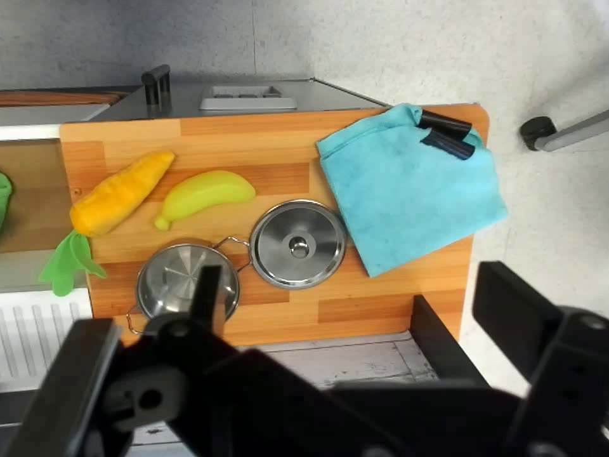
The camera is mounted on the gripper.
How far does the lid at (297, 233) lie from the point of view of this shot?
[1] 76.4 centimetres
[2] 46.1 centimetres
[2] 46.1 centimetres
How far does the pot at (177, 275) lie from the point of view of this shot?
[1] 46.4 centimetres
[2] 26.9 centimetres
[1] 46.4 centimetres
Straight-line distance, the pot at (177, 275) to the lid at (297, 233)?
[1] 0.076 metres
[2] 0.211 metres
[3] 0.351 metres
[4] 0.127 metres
[4] 0.127 metres
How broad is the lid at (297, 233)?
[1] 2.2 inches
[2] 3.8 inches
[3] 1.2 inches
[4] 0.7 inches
[2] 3.8 inches
